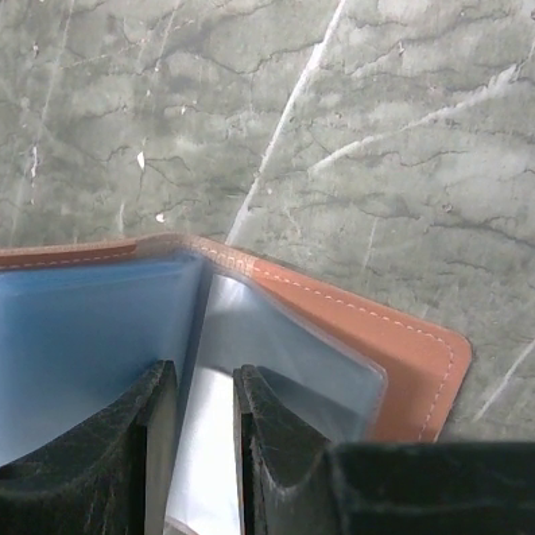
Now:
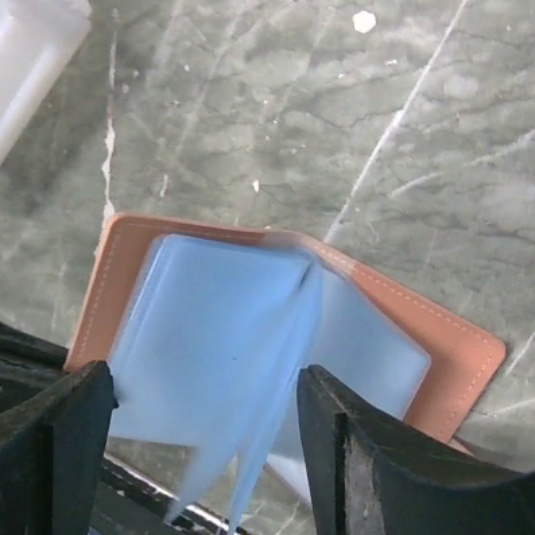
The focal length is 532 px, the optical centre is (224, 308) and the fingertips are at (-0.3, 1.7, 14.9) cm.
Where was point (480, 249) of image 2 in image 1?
[437, 248]
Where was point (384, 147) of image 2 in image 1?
[300, 100]
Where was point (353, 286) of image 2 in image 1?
[269, 297]
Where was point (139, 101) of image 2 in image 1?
out of view
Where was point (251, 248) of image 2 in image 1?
[115, 268]
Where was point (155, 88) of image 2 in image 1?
[8, 29]
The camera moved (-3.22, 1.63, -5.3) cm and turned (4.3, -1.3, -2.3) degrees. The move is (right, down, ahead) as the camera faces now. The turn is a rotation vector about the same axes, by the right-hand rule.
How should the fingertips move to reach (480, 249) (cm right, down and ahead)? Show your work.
Same point in image 1: (437, 248)
Lens distortion: small
With the camera's turn undone = (437, 248) rotated by (-4.3, 1.3, 2.3) degrees = (451, 297)
Shift in y = 297 - 249 = 48 px
Pixels from centre = 297 - 308 = -11 px
Depth = (focal length * move down - pixels from centre * move ahead) / shift = (532 * 1.63 - (-11) * (-5.3)) / 48 = (867.16 - 58.3) / 48 = 808.86 / 48 = 16.9 cm
Right of the camera = (x - centre x) * depth / focal length = (480 - 224) * 16.9 / 532 = 8.1 cm
Down from the camera = (y - centre y) * depth / focal length = (249 - 308) * 16.9 / 532 = -1.9 cm
Offset = (right, down, depth) - fingertips = (8.1, -1.9, 16.9) - (-0.3, 1.7, 14.9) = (8.4, -3.6, 2.0) cm
Would the fingertips close on that exact spot? no
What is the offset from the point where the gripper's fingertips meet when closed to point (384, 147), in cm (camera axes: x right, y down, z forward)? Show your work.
Same point in image 1: (300, 100)
Lens distortion: small
With the camera's turn undone = (300, 100) rotated by (-4.3, 1.3, 2.3) degrees = (318, 147)
Shift in x = 318 - 384 = -66 px
Pixels from centre = 318 - 224 = 94 px
Depth = (focal length * move right - pixels from centre * move ahead) / shift = (532 * (-3.22) - 94 * (-5.3)) / (-66) = (-1713.04 - (-498.2)) / (-66) = -1214.84 / (-66) = 18.4 cm
Right of the camera = (x - centre x) * depth / focal length = (384 - 224) * 18.4 / 532 = 5.5 cm
Down from the camera = (y - centre y) * depth / focal length = (147 - 308) * 18.4 / 532 = -5.6 cm
Offset = (right, down, depth) - fingertips = (5.5, -5.6, 18.4) - (-0.3, 1.7, 14.9) = (5.8, -7.3, 3.5) cm
Would the fingertips close on that exact spot? no
